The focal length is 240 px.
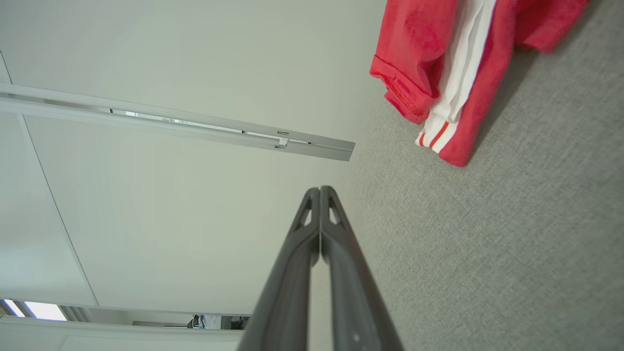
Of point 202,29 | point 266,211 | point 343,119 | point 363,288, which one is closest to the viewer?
point 363,288

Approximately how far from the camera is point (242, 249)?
104.3 cm

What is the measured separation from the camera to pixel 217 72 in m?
0.67

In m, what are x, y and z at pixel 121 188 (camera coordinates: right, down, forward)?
(-0.685, 0.050, 0.848)

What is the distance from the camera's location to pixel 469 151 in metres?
0.17

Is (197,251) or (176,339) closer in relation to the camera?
(197,251)

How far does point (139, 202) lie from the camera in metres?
0.88

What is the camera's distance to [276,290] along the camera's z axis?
0.06m

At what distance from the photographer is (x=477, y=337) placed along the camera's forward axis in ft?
0.49

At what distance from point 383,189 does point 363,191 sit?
59 mm

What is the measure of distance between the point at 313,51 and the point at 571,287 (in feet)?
2.24

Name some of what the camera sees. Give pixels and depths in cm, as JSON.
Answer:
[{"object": "garment", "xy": [453, 64], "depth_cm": 16.4}]

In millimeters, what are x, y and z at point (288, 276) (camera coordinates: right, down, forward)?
(-6, 27, 65)

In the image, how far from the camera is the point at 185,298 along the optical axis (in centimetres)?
120.2

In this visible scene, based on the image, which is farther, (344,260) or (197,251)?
(197,251)

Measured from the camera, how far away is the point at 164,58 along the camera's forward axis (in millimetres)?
640

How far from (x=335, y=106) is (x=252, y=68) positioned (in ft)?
0.86

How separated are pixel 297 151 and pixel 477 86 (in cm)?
68.0
